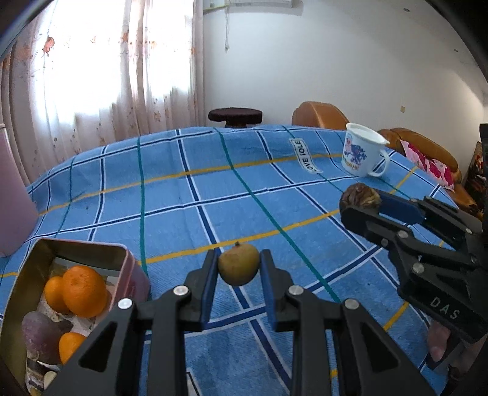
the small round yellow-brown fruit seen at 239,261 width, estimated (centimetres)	3
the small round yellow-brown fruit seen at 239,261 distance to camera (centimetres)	11
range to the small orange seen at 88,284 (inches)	4
